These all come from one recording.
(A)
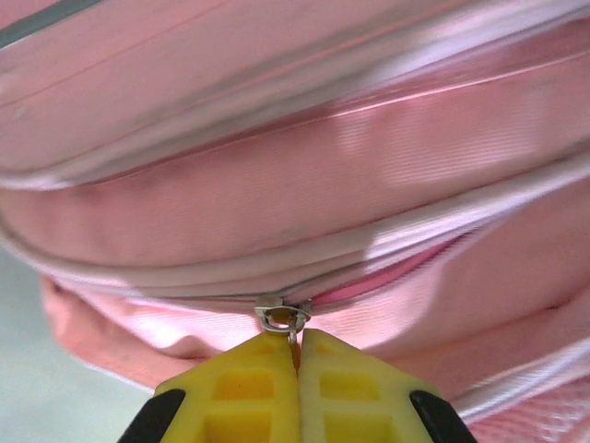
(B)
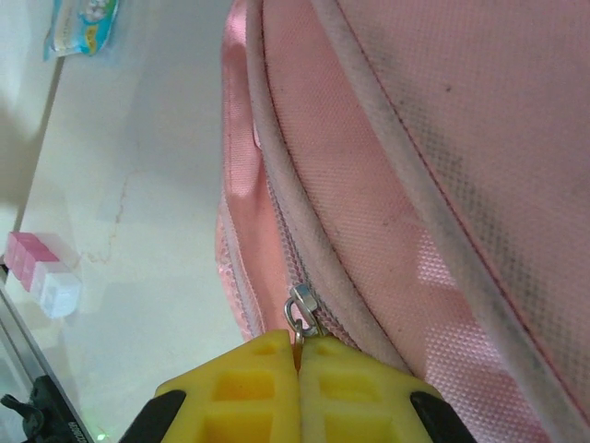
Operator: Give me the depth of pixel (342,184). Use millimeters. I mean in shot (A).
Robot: 98
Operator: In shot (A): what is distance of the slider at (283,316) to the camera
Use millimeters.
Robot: 96
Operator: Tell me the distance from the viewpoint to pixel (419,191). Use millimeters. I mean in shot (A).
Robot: 93
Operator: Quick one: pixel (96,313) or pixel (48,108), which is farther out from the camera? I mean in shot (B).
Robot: pixel (48,108)
